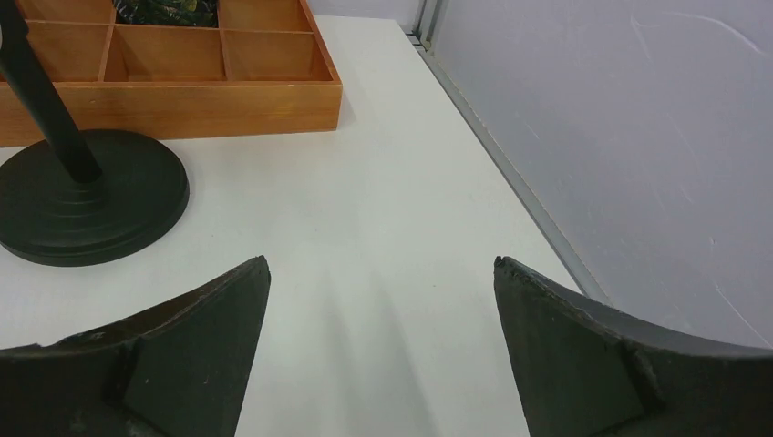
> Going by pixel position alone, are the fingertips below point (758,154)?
Yes.
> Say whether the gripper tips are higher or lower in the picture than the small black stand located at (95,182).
In the picture, the gripper tips appear lower than the small black stand located at (95,182).
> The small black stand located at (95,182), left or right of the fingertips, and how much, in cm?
Probably 18.6 cm to the left.
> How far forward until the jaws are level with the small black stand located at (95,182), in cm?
Around 9.7 cm forward.
